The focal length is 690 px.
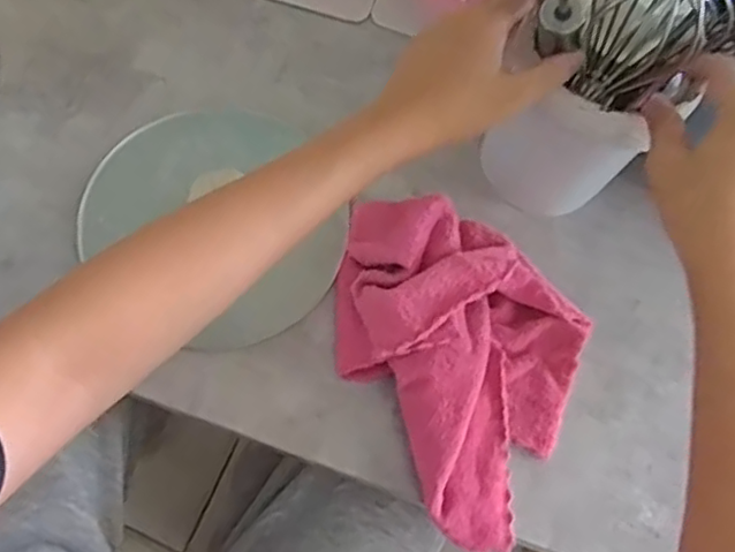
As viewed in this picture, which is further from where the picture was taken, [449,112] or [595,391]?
[595,391]

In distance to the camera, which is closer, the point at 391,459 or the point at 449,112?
the point at 449,112

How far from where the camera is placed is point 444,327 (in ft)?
1.47

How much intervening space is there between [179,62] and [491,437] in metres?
0.37

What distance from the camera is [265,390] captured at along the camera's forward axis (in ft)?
1.50

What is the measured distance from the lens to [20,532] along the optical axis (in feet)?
1.45

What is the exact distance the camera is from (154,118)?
52.0 cm

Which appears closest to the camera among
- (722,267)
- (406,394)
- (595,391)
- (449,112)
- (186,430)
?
(722,267)

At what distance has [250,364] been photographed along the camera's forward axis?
464mm

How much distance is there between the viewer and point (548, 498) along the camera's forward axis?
462 mm

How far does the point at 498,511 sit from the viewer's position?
44.5 cm

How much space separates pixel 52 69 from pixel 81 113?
0.05 meters

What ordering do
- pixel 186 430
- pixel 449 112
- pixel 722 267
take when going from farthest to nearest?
pixel 186 430 → pixel 449 112 → pixel 722 267

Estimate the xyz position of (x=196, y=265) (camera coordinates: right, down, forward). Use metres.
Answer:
(-0.079, -0.005, 0.313)

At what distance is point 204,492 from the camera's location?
0.86 metres

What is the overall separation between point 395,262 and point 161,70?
0.838ft

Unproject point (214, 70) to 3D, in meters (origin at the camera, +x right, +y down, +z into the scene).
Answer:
(-0.126, -0.169, 0.544)

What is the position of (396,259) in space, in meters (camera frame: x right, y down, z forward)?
(0.019, -0.012, 0.465)

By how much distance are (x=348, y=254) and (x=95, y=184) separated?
195 millimetres

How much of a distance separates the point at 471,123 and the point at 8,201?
0.34 metres

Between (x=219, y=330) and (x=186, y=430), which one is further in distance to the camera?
(x=186, y=430)

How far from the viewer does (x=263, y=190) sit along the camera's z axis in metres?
0.33

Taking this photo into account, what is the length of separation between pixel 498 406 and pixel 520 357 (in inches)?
1.64
